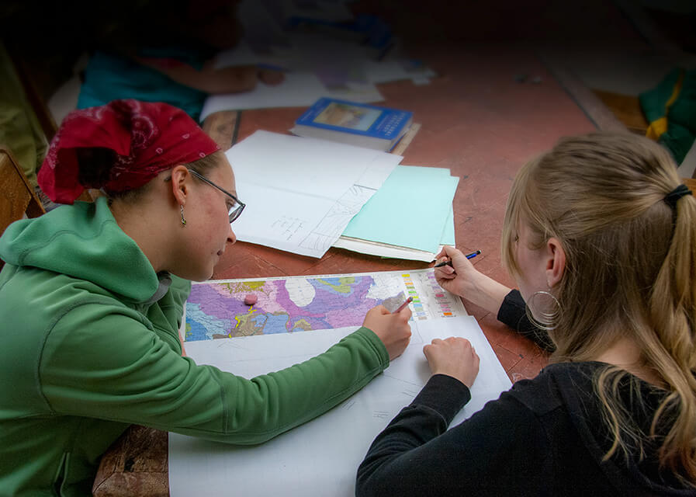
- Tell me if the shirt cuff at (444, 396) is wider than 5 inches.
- no
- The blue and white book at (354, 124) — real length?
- 11 inches
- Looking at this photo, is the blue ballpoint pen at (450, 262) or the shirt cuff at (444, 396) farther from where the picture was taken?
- the blue ballpoint pen
